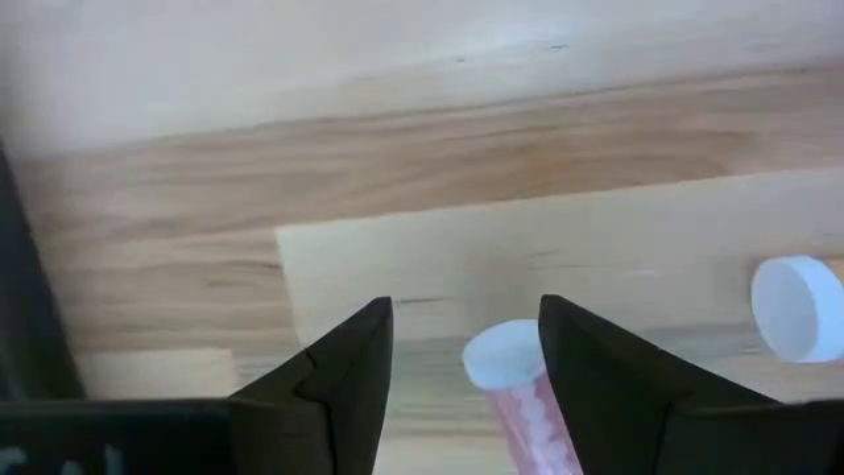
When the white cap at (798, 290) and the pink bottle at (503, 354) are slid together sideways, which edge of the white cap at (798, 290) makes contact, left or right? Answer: Left
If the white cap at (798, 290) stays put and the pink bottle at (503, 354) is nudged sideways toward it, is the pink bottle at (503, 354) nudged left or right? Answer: Right
